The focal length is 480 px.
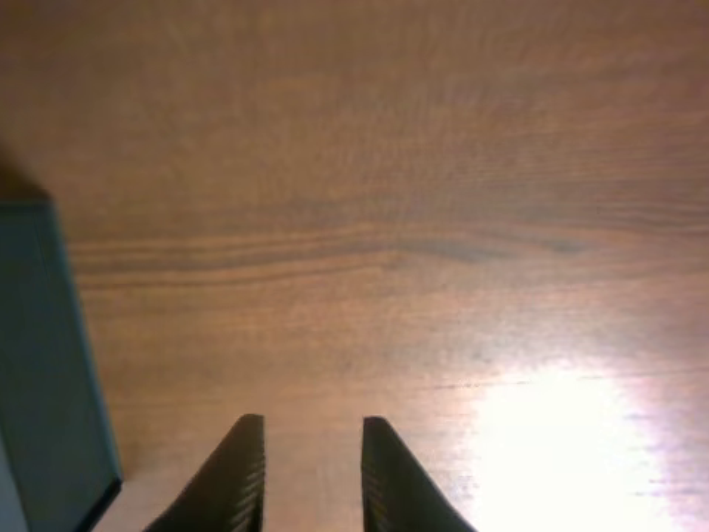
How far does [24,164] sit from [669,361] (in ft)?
1.251

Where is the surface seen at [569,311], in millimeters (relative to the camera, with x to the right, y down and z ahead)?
(119, 25, 278)

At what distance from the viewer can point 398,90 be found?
0.831 feet

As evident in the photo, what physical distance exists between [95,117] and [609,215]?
0.284 m

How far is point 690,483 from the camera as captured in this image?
30.1 centimetres

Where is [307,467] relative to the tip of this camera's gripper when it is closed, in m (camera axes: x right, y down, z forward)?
(-0.020, 0.089, 0.198)

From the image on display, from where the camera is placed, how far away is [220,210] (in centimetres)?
26.1

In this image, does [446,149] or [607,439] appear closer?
[446,149]

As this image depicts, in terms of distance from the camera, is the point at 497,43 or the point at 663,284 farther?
the point at 663,284

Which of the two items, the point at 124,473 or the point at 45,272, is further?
the point at 124,473

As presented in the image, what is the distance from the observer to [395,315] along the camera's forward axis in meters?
0.276

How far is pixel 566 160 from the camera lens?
26.3 centimetres

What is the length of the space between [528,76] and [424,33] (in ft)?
0.190

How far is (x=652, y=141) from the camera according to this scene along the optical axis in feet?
0.862

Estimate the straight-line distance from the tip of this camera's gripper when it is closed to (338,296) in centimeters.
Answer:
17.9

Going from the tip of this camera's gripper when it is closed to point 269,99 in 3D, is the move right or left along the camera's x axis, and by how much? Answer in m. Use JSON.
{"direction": "left", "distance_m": 0.037}

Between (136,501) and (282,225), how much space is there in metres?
0.202

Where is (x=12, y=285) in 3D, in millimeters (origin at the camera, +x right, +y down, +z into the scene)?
(-164, 10, 214)

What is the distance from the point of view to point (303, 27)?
246 mm

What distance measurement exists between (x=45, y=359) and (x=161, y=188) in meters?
0.108

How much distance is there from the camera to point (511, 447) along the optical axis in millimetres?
294

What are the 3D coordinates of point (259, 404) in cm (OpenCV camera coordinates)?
(-5.8, 8.3, 28.4)

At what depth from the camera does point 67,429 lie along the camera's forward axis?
242 millimetres

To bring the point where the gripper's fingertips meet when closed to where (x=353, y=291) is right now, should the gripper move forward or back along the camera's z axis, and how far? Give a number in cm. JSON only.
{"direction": "forward", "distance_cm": 17.8}

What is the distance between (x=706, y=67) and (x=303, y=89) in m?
0.205
